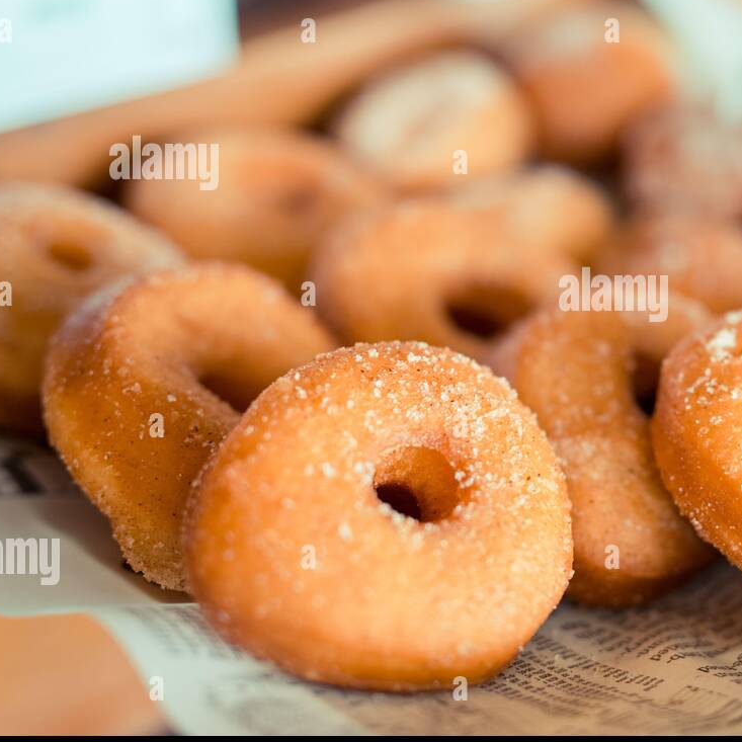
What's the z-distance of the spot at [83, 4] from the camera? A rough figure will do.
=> That's 57 cm.
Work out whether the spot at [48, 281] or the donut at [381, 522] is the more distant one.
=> Probably the spot at [48, 281].
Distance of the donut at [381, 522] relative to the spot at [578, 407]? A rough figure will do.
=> Just about 8 cm.
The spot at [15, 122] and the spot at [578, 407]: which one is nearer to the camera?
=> The spot at [578, 407] is closer to the camera.
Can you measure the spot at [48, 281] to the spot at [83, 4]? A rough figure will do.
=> ~11 cm
